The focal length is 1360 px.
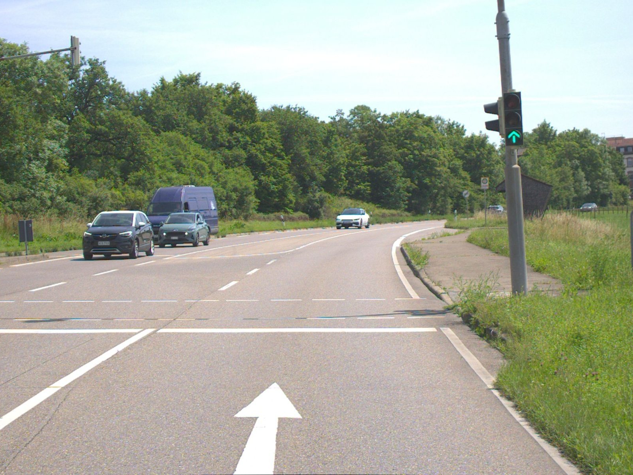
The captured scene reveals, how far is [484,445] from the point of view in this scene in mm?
8904

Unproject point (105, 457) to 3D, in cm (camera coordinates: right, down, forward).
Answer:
(-131, 136, 843)

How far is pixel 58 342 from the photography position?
15.5m

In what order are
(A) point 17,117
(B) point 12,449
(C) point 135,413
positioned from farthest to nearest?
(A) point 17,117 > (C) point 135,413 > (B) point 12,449

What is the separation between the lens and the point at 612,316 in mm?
12594

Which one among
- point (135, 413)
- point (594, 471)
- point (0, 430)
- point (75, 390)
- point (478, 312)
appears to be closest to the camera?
point (594, 471)

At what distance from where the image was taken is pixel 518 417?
33.1ft

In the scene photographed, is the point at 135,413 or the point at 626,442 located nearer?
the point at 626,442

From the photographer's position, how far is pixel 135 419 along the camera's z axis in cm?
985

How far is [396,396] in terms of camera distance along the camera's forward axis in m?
11.2

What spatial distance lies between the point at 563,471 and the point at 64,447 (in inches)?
124

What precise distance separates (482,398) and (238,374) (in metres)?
2.54

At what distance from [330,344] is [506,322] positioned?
2100 mm

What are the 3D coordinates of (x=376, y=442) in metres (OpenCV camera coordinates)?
(0.39, 1.35, 8.96)

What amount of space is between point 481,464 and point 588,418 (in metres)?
1.05

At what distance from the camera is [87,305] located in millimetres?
21545

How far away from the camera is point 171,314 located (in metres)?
19.7

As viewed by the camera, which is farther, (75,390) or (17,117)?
(17,117)

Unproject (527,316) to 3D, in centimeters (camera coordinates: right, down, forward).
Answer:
(228, 85, 1468)

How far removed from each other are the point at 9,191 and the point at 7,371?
62.4 m

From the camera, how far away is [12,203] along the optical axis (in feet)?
238

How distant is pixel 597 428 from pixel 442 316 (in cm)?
1026
